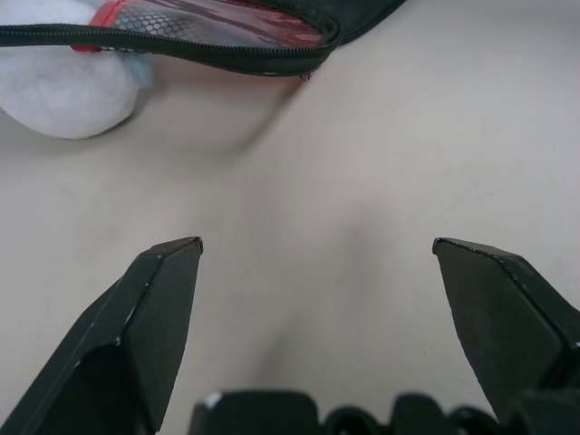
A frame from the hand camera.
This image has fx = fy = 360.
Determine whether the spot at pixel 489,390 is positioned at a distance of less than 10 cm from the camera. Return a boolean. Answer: true
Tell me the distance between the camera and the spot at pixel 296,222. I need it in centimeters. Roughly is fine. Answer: 17
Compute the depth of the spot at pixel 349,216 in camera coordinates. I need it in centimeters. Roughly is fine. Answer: 17
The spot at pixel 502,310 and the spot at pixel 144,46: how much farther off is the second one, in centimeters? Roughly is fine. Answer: 8
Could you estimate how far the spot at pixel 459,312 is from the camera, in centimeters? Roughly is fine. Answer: 9
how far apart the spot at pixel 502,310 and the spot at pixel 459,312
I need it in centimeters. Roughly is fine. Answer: 2
